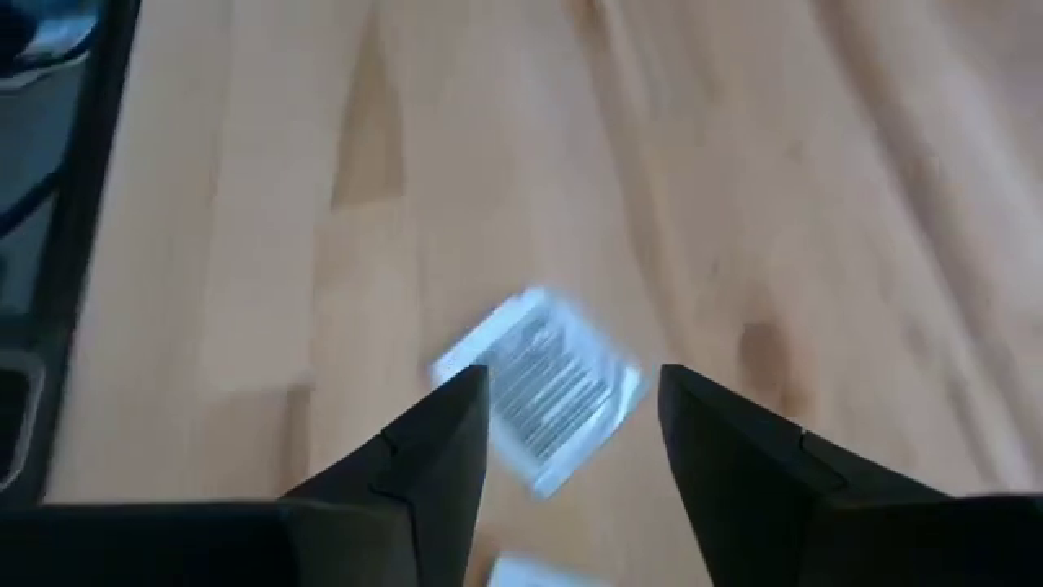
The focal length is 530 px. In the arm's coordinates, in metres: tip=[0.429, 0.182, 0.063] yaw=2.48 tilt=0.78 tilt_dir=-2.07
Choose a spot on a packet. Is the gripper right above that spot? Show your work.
Packet: pixel (538, 387)
Spot straight below the gripper: (595, 434)
Error right in the picture: about -0.018 m
Error up in the picture: about 0.015 m
Picture right, in the arm's axes = (cos(yaw), sin(yaw)) = (cos(2.48), sin(2.48)) = (-0.789, 0.614)
Picture up, in the arm's axes = (-sin(yaw), cos(yaw)) = (-0.614, -0.789)
Move = error right * picture right + error up * picture up = -0.018 * (-0.789, 0.614) + 0.015 * (-0.614, -0.789) = (0.005, -0.023) m
New position = tip + move = (0.429, 0.182) + (0.005, -0.023) = (0.434, 0.159) m
Length of the move = sqrt(0.005^2 + (-0.023)^2) = 0.024 m
Lined up (within 0.02 m)? 0.024 >= 0.02, so no
